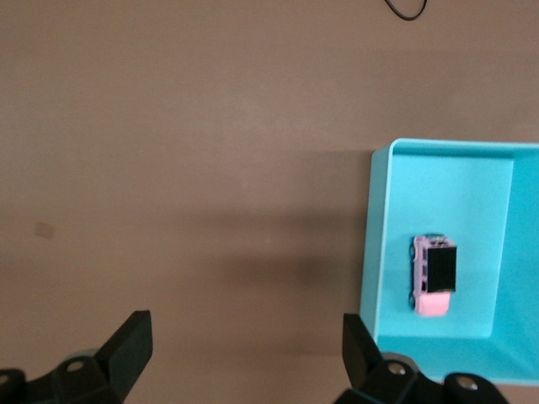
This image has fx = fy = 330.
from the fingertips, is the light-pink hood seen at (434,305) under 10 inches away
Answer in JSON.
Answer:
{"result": false}
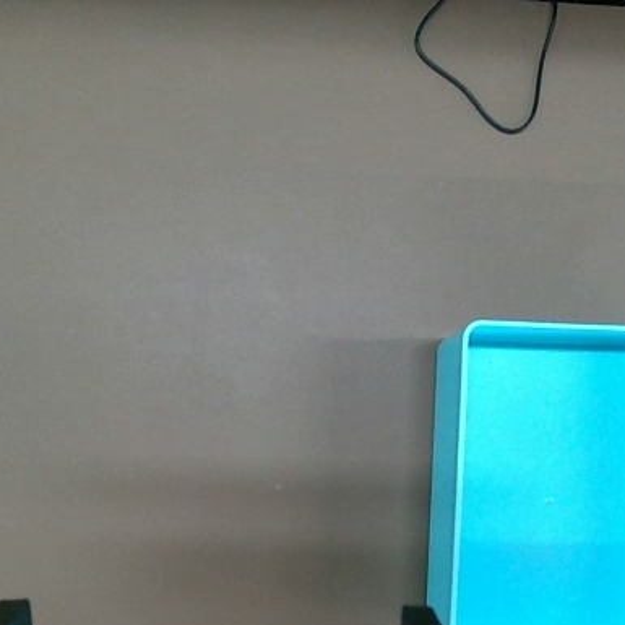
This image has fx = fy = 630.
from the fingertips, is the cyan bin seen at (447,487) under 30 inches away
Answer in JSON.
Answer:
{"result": true}
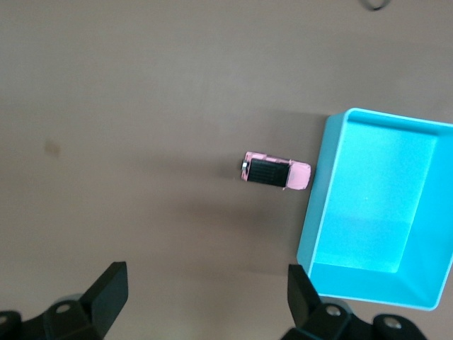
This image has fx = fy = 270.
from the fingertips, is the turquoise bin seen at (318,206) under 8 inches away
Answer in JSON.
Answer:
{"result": false}
